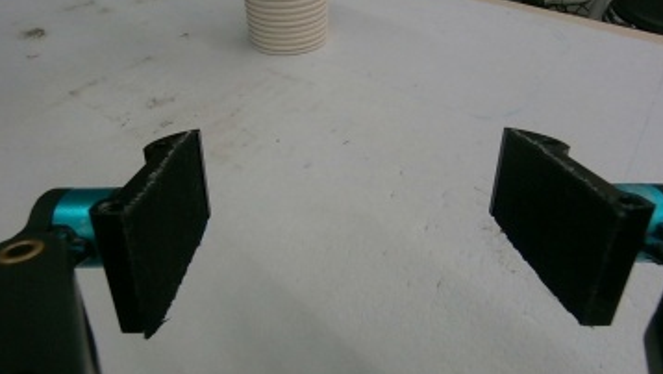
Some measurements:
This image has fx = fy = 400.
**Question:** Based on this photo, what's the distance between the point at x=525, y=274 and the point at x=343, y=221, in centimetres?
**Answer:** 9.0 centimetres

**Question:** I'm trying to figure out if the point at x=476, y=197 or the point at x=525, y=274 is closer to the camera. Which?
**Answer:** The point at x=525, y=274

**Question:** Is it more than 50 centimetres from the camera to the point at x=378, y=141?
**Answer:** No

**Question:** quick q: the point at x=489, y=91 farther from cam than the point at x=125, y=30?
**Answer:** No

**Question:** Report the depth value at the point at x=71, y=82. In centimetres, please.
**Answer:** 31.7 centimetres

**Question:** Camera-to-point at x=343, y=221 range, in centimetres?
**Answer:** 21.4 centimetres

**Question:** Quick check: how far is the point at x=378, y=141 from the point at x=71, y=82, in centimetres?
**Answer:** 25.5 centimetres

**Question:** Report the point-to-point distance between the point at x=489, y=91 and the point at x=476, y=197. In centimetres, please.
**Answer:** 11.3 centimetres

